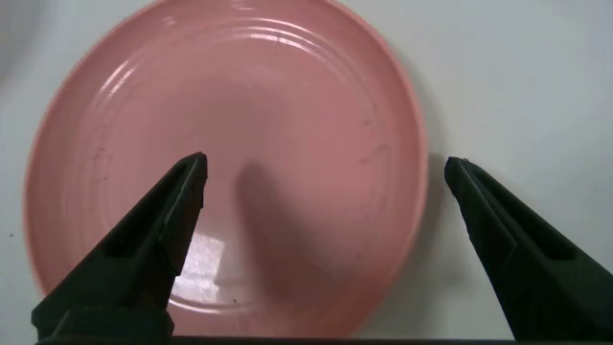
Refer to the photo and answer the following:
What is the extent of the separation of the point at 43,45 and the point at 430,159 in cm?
25.7

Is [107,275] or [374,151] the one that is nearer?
[107,275]

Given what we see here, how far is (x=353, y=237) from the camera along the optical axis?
0.147 m

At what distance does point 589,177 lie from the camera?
15.2 centimetres

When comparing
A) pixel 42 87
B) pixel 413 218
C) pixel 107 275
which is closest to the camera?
pixel 107 275

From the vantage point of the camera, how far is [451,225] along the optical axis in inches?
6.01

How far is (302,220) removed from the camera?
15.4 centimetres

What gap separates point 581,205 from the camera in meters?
0.149

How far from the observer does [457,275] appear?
0.148 metres

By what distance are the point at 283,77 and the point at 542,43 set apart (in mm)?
139

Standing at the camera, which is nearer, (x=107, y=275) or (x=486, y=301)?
(x=107, y=275)

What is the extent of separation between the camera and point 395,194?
0.144 meters

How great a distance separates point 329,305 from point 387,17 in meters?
0.160

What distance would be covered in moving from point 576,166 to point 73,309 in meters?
0.206

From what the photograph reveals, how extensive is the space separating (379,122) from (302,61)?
54 mm

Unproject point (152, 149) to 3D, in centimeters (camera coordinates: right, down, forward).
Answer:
(-8.4, -1.2, 17.3)

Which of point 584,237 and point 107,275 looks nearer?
point 107,275

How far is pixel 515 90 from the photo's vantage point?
165 millimetres

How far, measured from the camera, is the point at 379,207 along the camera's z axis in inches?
5.76

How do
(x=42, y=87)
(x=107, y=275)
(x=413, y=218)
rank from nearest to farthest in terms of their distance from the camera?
(x=107, y=275), (x=413, y=218), (x=42, y=87)

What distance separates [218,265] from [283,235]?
0.037 meters

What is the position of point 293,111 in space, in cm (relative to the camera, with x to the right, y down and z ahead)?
(-0.6, -3.1, 16.4)

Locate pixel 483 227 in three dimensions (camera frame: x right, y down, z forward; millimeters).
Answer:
(55, 18, 96)
